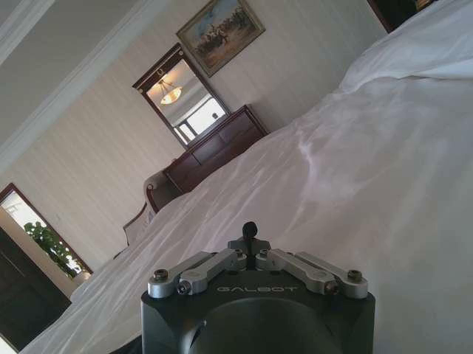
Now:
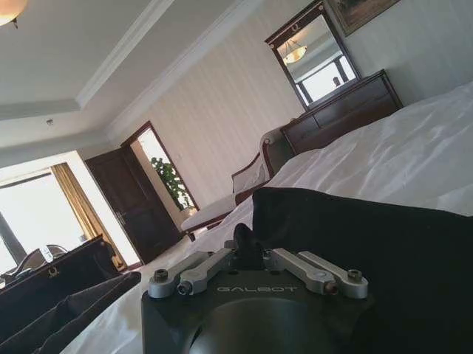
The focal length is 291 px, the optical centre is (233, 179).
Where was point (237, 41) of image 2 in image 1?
[104, 88]
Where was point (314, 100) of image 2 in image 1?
[191, 139]
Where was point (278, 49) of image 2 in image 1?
[148, 93]
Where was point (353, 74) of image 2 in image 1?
[222, 110]
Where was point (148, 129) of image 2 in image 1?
[13, 192]
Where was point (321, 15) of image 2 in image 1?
[182, 60]
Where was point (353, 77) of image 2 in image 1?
[223, 113]
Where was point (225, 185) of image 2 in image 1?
[117, 239]
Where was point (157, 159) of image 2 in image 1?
[34, 224]
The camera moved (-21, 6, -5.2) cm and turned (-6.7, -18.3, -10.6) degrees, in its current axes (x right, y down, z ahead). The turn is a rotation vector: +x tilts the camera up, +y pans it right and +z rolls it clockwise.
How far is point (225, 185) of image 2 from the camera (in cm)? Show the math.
In image 1: (117, 239)
Lens distortion: small
Without the rotation = (117, 239) rotated by (6.7, 18.3, 10.6) degrees = (211, 189)
Disparity in x = 211 - 225 = -14 px
Pixels from centre = 211 - 233 = -22 px
Depth = (focal length · move right - pixels from centre · move ahead) / disparity = (291 · (-21) - (-22) · (-5.2)) / (-14) = (-6111 - 114.4) / (-14) = -6225.4 / (-14) = 444.7 cm
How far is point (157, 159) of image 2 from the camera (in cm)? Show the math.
In image 1: (34, 224)
Lens distortion: small
Without the rotation = (34, 224) rotated by (6.7, 18.3, 10.6) degrees = (148, 162)
Disparity in x = 148 - 157 = -9 px, too small to triangulate
Depth ≈ 506.6 cm
